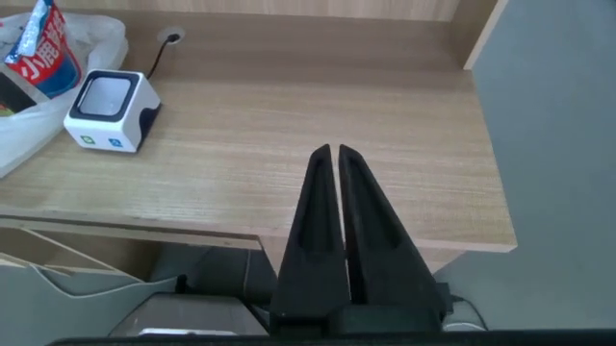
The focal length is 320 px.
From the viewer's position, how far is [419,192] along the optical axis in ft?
1.40

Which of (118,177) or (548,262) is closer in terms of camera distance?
(118,177)

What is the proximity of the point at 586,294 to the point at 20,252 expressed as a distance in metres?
1.76

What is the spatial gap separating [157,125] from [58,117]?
0.15 meters

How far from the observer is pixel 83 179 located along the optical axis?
440 mm

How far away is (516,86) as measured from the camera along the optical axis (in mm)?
1527

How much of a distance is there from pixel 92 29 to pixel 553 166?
159.1 centimetres

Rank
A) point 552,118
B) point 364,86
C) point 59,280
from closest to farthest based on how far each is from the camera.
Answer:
point 364,86 < point 59,280 < point 552,118

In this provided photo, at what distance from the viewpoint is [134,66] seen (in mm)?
563

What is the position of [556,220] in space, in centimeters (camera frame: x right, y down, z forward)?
(92.8, 18.3, 117.1)

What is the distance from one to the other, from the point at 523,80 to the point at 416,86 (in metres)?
1.38

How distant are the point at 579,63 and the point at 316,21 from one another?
1707 mm

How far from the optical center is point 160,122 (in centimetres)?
49.4

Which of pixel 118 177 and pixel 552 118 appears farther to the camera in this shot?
pixel 552 118

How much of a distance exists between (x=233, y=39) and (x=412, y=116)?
36.7cm

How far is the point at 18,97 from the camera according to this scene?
48.0cm

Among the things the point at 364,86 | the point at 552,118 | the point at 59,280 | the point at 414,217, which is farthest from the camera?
the point at 552,118

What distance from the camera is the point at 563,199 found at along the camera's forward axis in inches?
47.85

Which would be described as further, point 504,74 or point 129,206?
point 504,74

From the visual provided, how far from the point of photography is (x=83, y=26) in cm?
52.8

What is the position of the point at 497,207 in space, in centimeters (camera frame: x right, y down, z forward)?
(24.9, 4.7, 41.4)

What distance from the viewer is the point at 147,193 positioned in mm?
427

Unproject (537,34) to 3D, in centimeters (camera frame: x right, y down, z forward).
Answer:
(126.5, -76.5, 173.0)
